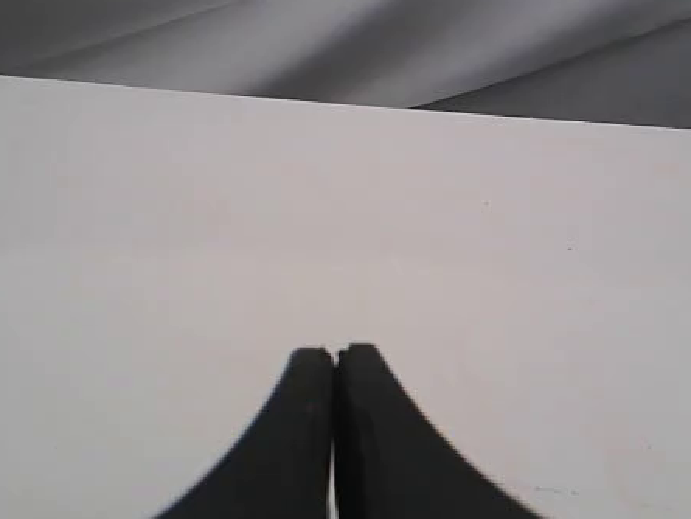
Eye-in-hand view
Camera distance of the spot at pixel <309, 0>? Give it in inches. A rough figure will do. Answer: 33 in or so.
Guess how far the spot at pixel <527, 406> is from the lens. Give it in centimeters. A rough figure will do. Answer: That's 38 cm.
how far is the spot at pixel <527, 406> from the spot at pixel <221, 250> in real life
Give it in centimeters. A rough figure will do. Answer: Looks like 21 cm.
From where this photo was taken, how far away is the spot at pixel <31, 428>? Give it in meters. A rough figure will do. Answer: Depth: 0.36 m.
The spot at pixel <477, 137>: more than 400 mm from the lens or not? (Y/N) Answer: Y
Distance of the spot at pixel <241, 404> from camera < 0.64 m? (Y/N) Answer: Y
